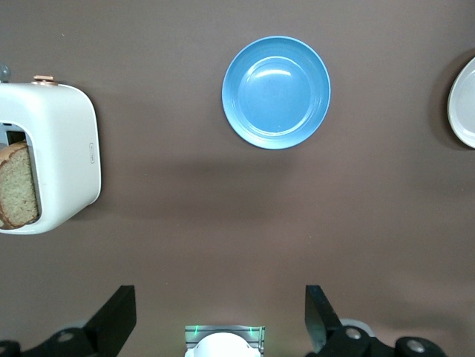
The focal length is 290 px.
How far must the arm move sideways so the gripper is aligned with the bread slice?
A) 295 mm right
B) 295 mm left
B) 295 mm left
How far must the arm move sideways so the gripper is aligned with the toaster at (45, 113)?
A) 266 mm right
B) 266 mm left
B) 266 mm left
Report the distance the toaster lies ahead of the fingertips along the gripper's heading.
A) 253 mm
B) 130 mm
A) 253 mm
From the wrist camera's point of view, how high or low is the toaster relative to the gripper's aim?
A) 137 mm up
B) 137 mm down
A) 137 mm up
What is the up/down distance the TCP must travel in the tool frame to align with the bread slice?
10 mm up
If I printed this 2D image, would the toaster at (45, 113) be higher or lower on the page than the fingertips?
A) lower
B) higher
B) higher
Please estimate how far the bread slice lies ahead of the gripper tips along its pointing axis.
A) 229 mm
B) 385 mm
A) 229 mm
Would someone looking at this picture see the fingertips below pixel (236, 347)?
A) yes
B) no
B) no
